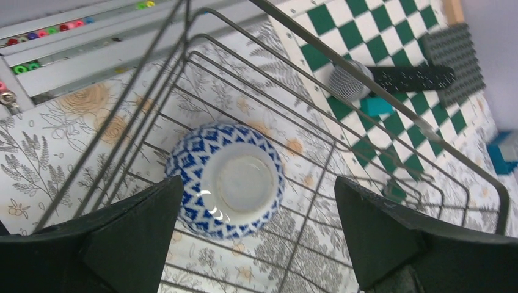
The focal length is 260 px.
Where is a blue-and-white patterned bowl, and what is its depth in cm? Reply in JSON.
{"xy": [225, 159], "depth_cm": 20.9}
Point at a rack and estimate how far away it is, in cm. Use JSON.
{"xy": [184, 62], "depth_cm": 27.6}
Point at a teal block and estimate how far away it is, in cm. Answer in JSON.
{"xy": [376, 107], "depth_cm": 36.5}
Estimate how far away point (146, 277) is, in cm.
10.5
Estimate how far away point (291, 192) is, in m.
0.317
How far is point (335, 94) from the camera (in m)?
0.336
